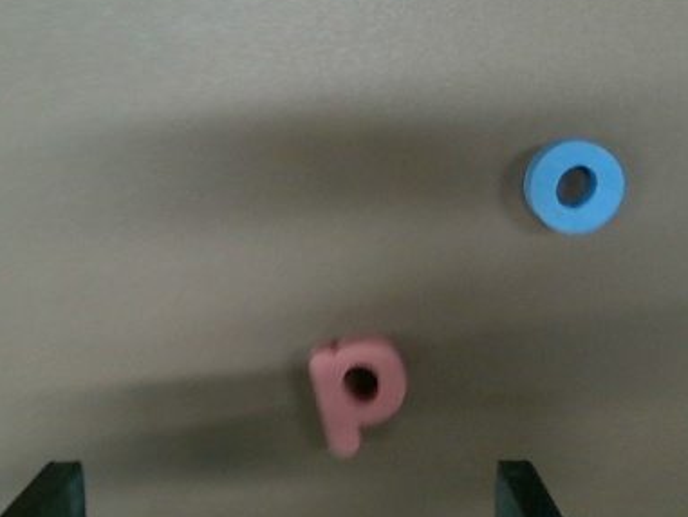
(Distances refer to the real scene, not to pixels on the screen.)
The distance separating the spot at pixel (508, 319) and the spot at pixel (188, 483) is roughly 107 mm.
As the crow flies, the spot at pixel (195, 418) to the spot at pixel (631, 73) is 157 mm.
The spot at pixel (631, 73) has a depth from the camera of 186 mm.
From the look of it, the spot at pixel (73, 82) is 183 mm from the camera.
